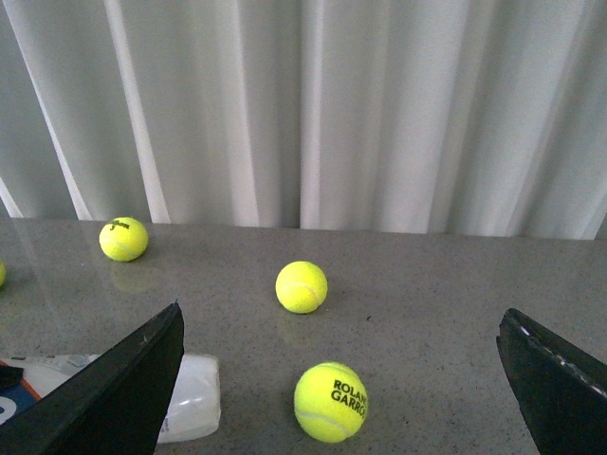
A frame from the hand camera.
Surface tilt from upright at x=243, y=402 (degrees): 90°
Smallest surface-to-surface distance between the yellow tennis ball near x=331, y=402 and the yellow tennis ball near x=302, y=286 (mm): 123 millimeters
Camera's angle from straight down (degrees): 61°
